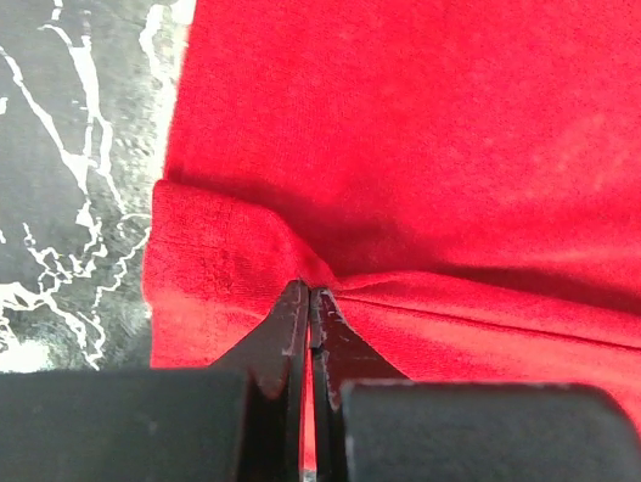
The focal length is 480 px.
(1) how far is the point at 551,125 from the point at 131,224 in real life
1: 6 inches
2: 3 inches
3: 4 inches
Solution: 1
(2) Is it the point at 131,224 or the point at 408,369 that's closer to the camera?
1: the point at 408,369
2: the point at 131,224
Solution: 1
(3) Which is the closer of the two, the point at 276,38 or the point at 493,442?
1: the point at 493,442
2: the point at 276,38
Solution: 1
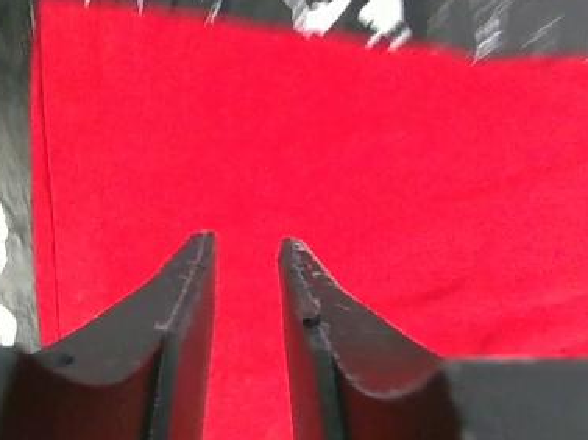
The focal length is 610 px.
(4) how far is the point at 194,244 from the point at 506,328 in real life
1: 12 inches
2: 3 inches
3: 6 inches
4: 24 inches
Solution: 1
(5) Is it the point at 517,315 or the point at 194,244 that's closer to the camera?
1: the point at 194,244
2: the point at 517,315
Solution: 1
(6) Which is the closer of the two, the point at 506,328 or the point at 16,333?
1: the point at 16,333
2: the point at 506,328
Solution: 1
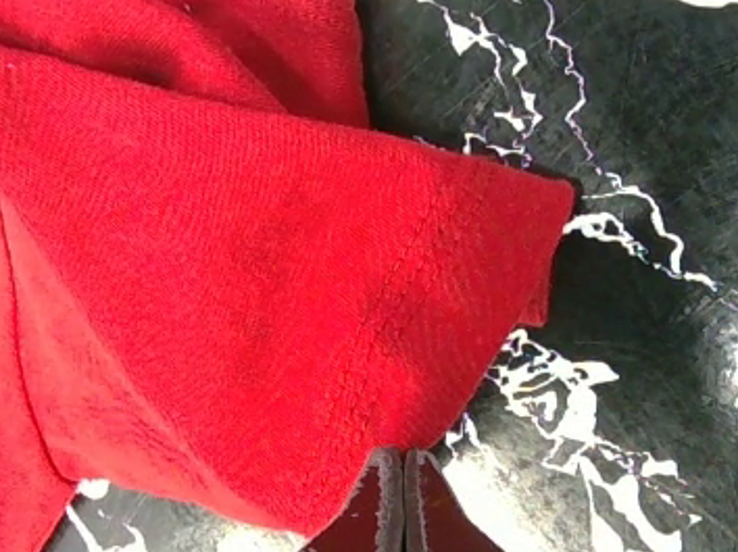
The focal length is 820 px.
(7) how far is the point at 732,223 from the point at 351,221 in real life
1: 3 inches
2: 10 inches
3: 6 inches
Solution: 1
